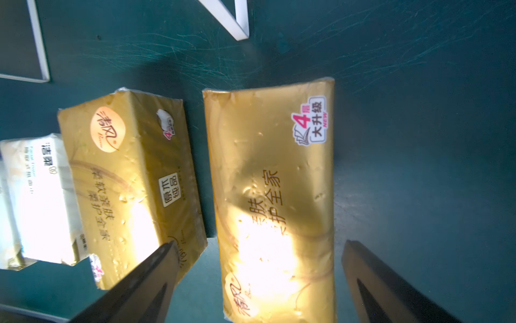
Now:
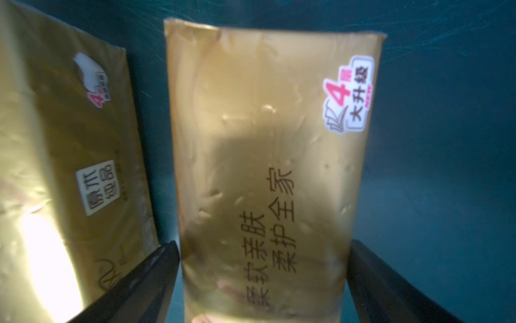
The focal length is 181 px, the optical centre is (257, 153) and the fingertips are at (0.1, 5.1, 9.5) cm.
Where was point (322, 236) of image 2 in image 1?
[304, 216]
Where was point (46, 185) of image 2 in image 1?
[145, 187]
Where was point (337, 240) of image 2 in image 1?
[316, 219]
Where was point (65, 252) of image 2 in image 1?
[153, 227]
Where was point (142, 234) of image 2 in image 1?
[195, 225]
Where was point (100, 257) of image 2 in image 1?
[170, 235]
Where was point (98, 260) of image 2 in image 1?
[169, 237]
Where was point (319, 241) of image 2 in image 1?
[302, 219]
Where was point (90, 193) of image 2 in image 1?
[165, 193]
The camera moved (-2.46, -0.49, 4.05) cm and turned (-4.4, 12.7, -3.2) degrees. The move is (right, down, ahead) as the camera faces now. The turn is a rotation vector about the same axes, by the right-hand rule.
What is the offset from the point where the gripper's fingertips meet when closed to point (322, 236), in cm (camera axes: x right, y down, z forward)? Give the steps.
In image 1: (304, 216)
Lens distortion: small
Without the rotation = (304, 216) rotated by (4.4, -12.7, 3.2) degrees = (259, 200)
Parallax in x = 259 − 322 = -63 px
Pixels from centre = 259 − 257 = 2 px
Depth = (focal length × move right − pixels from centre × move ahead) / parallax = (181 × (-2.46) − 2 × 4.05) / (-63) = (-445.26 − 8.1) / (-63) = -453.36 / (-63) = 7.2 cm
Right of the camera ≈ 2.6 cm
Down from the camera ≈ 3.1 cm
Offset = (right, down, depth) − fingertips = (2.6, 3.1, 7.2) − (0.1, 5.1, 9.5) = (2.5, -2.0, -2.3) cm
Would the fingertips close on that exact spot? no
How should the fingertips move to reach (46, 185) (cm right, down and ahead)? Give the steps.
In image 1: (145, 187)
Lens distortion: small
Without the rotation = (145, 187) rotated by (4.4, -12.7, 3.2) degrees = (80, 169)
Parallax in x = 80 − 46 = 34 px
Pixels from centre = 80 − 257 = -177 px
Depth = (focal length × move right − pixels from centre × move ahead) / parallax = (181 × (-2.46) − (-177) × 4.05) / 34 = (-445.26 − (-716.85)) / 34 = 271.59 / 34 = 8.0 cm
Right of the camera = (x − centre x) × depth / focal length = (46 − 257) × 8.0 / 181 = -9.3 cm
Down from the camera = (y − centre y) × depth / focal length = (185 − 153) × 8.0 / 181 = 1.4 cm
Offset = (right, down, depth) − fingertips = (-9.3, 1.4, 8.0) − (0.1, 5.1, 9.5) = (-9.4, -3.7, -1.5) cm
Would the fingertips close on that exact spot? no
